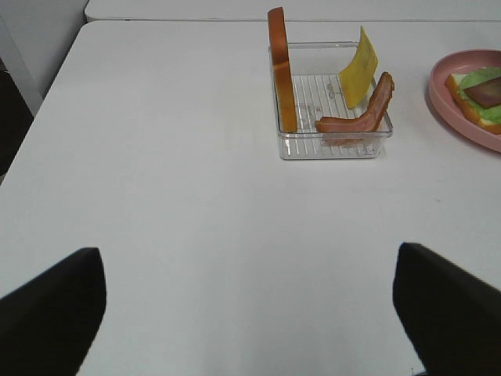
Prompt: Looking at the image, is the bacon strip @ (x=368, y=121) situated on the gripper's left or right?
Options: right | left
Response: right

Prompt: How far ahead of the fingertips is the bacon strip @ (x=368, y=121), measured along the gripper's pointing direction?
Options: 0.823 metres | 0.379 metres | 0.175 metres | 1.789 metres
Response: 0.379 metres

